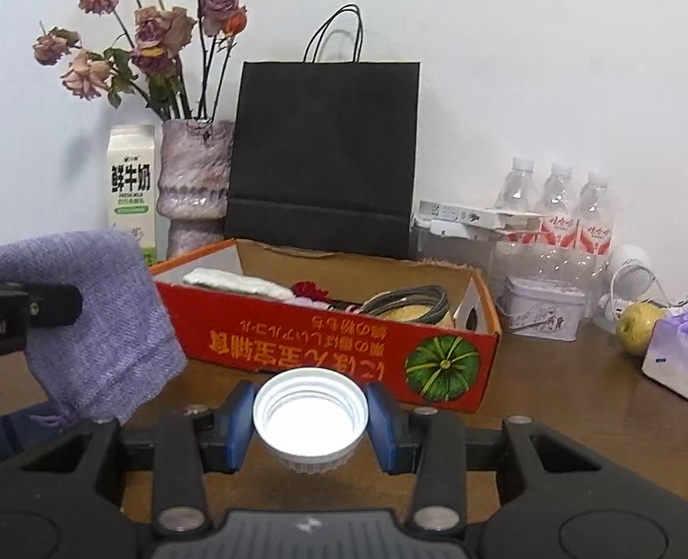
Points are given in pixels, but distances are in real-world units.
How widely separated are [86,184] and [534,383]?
33.58 inches

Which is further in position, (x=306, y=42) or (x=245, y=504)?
(x=306, y=42)

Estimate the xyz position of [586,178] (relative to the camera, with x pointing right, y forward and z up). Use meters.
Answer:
(0.377, 0.583, 0.155)

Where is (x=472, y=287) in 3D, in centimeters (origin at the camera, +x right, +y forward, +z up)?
(15.3, 50.0, -1.0)

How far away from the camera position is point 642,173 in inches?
21.95

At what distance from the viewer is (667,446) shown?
0.278 metres

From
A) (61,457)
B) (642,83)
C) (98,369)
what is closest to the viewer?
(61,457)

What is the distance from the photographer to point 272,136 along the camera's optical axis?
558mm

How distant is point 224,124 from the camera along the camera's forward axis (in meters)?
0.575

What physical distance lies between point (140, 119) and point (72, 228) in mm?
288

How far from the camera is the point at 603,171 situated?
1.882 feet

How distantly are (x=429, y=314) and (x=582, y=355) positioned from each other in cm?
25.6

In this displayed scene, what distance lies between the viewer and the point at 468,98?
0.595 metres

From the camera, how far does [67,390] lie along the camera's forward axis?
16.8cm

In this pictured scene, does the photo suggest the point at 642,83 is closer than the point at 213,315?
No

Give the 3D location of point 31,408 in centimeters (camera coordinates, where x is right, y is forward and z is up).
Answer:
(-19.8, 21.5, -8.3)

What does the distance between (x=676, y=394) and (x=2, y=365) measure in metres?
0.698

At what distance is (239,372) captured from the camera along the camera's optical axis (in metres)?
0.366

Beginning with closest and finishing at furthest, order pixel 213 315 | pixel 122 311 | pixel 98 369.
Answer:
pixel 98 369 < pixel 122 311 < pixel 213 315

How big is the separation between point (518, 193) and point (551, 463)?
57.9 centimetres

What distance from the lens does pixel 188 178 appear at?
574 millimetres

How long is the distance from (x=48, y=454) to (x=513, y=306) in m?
0.529
